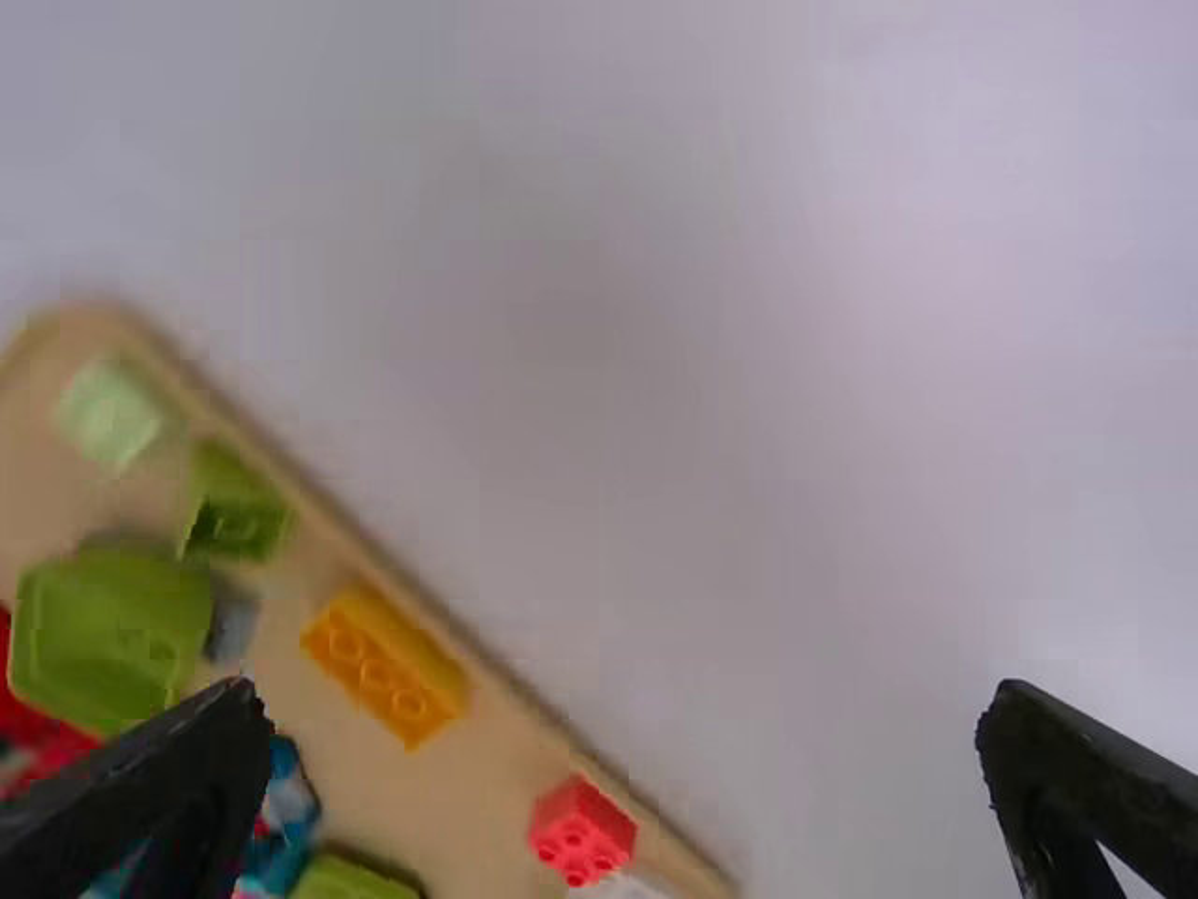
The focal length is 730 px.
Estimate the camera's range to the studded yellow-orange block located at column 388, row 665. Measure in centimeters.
26.7 centimeters

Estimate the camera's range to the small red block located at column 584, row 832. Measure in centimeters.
28.3 centimeters

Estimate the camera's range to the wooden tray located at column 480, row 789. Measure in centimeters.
31.4 centimeters

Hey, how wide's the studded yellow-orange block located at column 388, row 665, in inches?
1.5 inches

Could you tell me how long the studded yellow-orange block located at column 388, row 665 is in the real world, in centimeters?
6.1 centimeters

